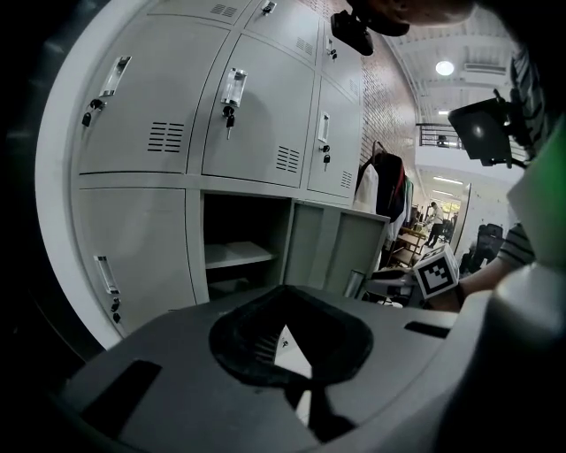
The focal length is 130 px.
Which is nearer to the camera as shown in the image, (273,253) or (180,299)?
(180,299)

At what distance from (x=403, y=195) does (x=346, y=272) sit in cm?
103.9

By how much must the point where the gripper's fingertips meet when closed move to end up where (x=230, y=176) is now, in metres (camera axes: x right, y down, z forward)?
(-0.126, -0.160, 0.165)

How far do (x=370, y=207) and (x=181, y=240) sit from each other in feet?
3.683

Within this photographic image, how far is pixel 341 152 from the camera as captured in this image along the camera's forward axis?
1.458ft

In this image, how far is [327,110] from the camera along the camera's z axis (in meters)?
0.359

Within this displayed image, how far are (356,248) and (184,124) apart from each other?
1.544 feet

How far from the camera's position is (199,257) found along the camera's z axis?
0.916ft

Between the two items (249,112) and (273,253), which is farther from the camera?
(273,253)

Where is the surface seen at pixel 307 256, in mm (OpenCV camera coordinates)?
(71, 96, 392)

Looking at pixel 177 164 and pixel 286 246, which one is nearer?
pixel 177 164

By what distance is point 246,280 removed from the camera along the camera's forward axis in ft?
1.925

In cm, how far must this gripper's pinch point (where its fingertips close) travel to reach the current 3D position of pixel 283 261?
33.0

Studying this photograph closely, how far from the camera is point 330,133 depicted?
1.284 feet

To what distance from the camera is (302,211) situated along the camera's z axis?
378 mm

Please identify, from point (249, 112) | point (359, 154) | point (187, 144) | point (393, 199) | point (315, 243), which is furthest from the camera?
point (393, 199)

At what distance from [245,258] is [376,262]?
36.9 centimetres

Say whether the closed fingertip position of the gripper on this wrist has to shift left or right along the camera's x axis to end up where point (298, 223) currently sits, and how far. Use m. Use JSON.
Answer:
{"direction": "right", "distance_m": 0.036}

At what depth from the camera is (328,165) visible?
1.391 feet

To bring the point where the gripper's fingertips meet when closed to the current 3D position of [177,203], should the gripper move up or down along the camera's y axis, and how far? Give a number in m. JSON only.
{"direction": "up", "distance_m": 0.097}

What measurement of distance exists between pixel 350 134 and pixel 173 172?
604 millimetres

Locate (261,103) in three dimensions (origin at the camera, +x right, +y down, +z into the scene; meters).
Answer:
(-0.054, -0.292, 0.256)

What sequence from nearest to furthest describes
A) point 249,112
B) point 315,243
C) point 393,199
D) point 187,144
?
point 187,144 < point 249,112 < point 315,243 < point 393,199

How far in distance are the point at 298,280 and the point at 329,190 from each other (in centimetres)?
32.8

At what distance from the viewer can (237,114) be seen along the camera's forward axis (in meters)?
0.239

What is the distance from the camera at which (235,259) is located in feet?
1.304

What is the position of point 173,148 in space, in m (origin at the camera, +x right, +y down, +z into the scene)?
(-0.215, -0.149, 0.196)
